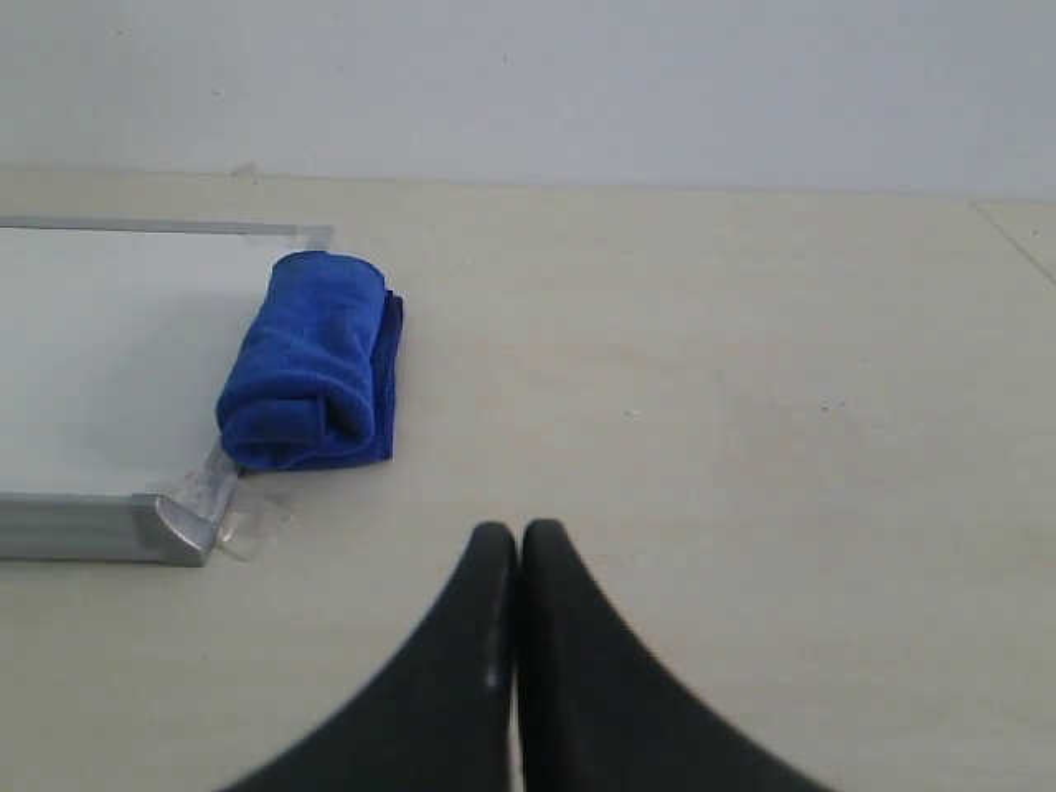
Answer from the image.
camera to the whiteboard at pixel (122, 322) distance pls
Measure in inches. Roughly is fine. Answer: 19 inches.
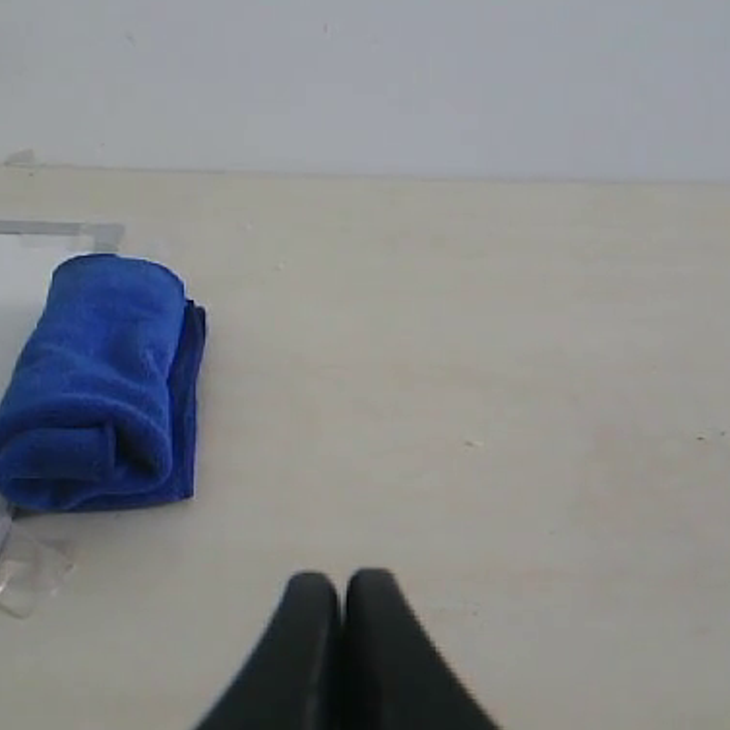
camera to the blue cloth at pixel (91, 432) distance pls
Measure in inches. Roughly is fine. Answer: 14 inches.
